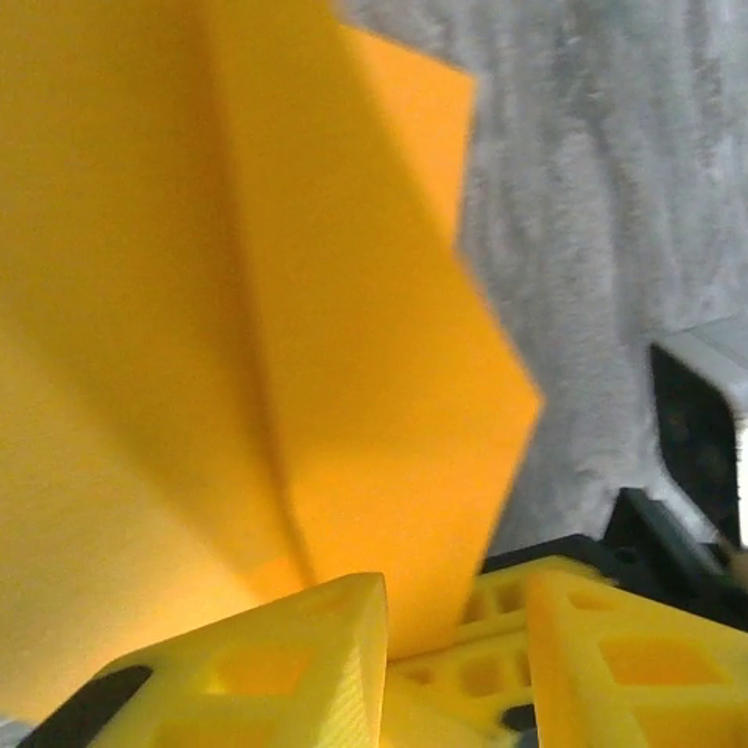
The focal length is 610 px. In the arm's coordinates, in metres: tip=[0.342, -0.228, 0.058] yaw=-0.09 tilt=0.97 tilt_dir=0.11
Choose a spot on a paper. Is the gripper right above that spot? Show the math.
Paper: at (172, 312)
Spot straight below the gripper: (269, 522)
Offset right in the image ~ -0.014 m
Offset up in the image ~ 0.043 m
Image right, in the arm's axes = (cos(yaw), sin(yaw)) = (cos(-0.09), sin(-0.09)) = (0.996, -0.090)
Image up, in the arm's axes = (-sin(yaw), cos(yaw)) = (0.090, 0.996)
Move = offset right * image right + offset up * image up = -0.014 * (0.996, -0.090) + 0.043 * (0.090, 0.996) = (-0.010, 0.044) m
New position = tip + move = (0.342, -0.228) + (-0.010, 0.044) = (0.332, -0.184) m
Distance to move = sqrt((-0.010)**2 + 0.044**2) = 0.045 m
Lined up (within 0.02 m)? 0.045 >= 0.02, so no
